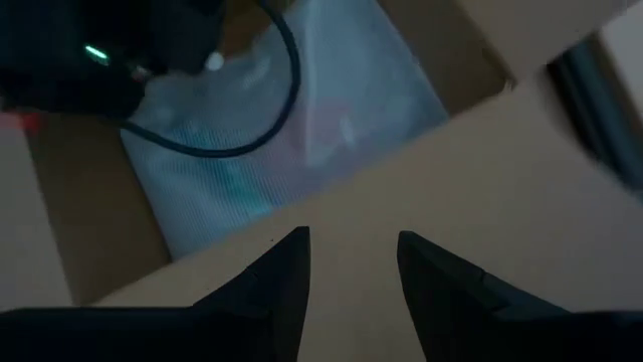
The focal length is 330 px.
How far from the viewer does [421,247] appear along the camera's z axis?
0.088 meters

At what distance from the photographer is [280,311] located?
6.3 cm

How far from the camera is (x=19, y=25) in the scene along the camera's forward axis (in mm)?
154

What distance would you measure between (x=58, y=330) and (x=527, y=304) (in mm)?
72

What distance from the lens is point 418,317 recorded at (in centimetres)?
9.2

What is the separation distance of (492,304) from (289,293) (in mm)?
40

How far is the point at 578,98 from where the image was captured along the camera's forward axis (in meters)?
0.328

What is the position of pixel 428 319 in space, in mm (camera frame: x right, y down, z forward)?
(27, 36, 84)

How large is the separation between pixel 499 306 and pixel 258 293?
4.4cm

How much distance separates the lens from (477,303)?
6.1cm

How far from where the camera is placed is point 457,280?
0.226 feet

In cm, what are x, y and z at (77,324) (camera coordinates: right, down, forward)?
(-2.7, 1.6, 3.5)

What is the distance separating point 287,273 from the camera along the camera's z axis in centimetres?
7.1

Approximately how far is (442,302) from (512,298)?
0.016 metres

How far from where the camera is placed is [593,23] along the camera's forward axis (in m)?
0.187

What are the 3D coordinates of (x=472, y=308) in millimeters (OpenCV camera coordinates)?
(29, 24, 62)
